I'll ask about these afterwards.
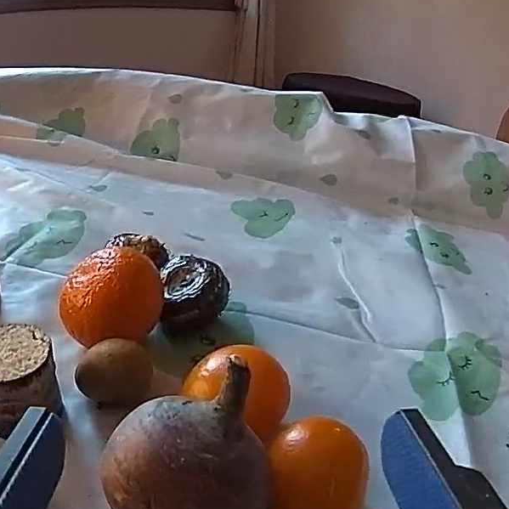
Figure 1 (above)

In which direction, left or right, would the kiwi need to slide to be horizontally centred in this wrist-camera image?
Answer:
right
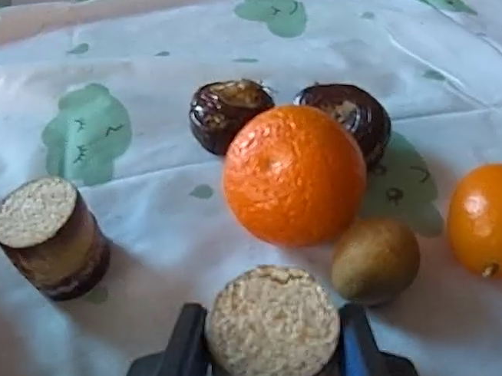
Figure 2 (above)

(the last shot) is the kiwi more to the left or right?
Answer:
right
